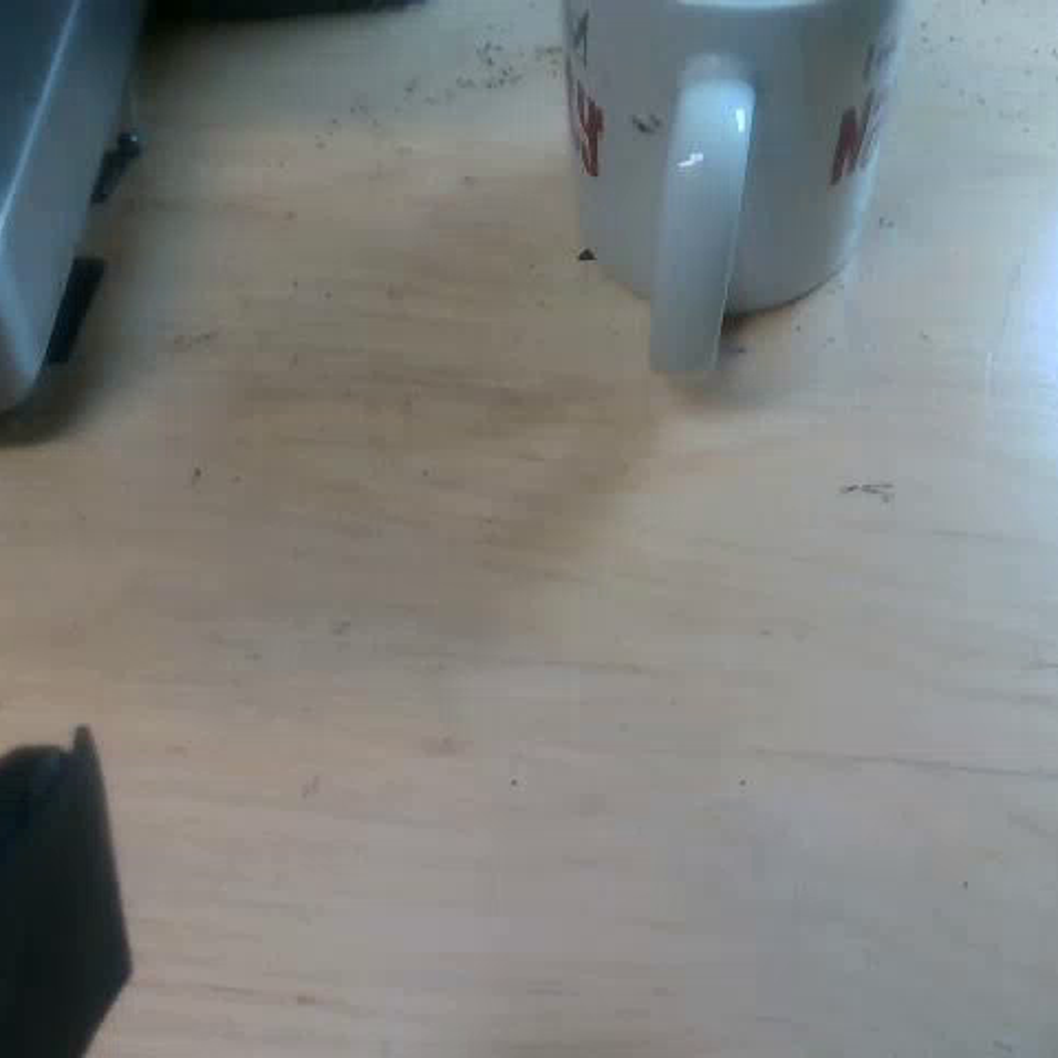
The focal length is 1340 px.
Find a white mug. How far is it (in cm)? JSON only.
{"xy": [724, 144], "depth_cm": 27.8}
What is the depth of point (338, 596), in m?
0.318
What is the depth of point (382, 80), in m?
0.409
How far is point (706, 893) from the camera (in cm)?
28.0
